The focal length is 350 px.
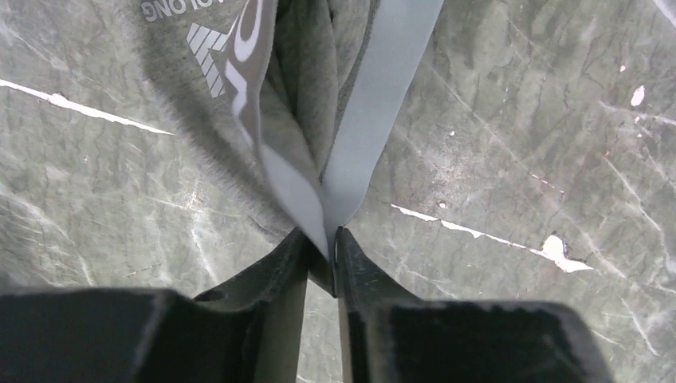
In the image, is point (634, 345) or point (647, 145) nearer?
point (647, 145)

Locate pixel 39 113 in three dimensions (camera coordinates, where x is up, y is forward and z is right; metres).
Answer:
(0.037, 0.160, -0.140)

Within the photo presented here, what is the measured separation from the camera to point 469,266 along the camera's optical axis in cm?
18.5

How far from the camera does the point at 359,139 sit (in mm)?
157

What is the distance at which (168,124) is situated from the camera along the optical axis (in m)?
0.160

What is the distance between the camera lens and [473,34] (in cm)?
14.3

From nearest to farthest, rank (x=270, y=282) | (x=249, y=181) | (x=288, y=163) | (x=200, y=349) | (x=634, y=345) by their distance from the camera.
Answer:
(x=200, y=349) < (x=270, y=282) < (x=288, y=163) < (x=249, y=181) < (x=634, y=345)

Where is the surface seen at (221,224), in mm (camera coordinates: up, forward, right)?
(-16, 179, -60)

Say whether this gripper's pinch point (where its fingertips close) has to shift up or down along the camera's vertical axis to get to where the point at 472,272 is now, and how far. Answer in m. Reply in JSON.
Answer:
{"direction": "down", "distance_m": 0.025}

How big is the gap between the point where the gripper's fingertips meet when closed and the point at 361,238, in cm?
3.6

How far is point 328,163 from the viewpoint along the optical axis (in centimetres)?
16.0

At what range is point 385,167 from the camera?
0.544 ft

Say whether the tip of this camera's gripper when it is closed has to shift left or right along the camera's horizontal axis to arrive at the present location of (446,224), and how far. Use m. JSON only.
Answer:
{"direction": "right", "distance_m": 0.062}

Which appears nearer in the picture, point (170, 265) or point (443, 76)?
point (443, 76)

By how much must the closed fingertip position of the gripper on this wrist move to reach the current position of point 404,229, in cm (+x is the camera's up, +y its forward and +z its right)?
(-0.1, 2.8, 4.1)

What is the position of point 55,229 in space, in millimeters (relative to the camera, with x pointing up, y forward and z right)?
(-19, 182, -151)

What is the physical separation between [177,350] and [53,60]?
0.577ft

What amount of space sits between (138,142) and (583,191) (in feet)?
0.714

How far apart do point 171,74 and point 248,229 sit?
81mm

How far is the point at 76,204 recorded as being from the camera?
0.579 feet

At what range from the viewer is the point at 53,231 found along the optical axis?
0.599ft

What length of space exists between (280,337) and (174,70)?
0.130 m

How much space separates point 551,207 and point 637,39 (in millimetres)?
79

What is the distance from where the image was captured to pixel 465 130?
0.158 m

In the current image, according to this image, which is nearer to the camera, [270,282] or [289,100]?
[270,282]

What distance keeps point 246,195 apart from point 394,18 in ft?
0.344

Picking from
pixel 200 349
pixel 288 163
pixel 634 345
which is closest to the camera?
pixel 200 349
